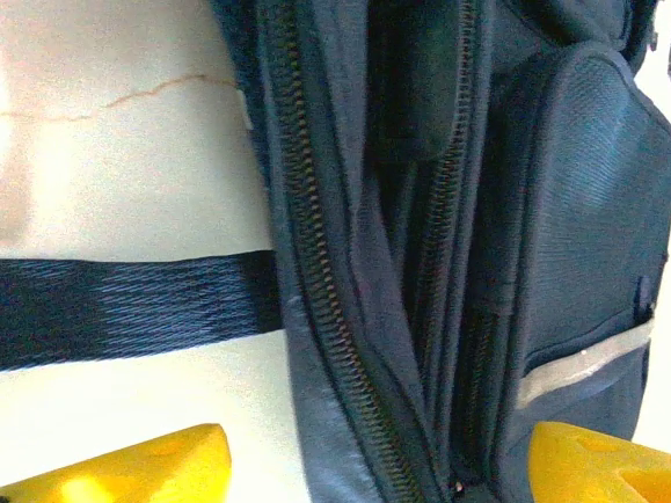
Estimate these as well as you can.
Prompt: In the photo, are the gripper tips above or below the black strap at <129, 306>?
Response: In the photo, the gripper tips are below the black strap at <129, 306>.

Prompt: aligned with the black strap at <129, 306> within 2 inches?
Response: No

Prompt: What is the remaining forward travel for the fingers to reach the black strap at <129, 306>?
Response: 2.8 centimeters from the fingertips.

